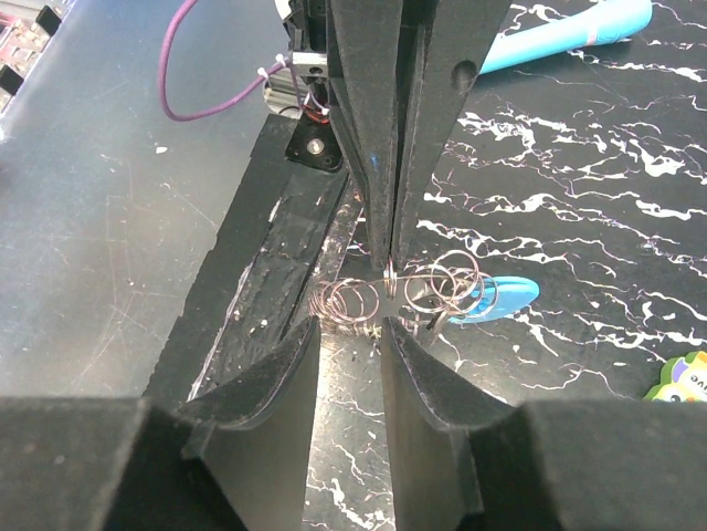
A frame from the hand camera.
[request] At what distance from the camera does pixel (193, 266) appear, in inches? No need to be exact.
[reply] ~19 in
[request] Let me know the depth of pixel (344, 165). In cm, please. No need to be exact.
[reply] ~51 cm
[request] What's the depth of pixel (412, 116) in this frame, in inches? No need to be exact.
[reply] ~6 in
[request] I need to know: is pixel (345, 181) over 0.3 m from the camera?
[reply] yes
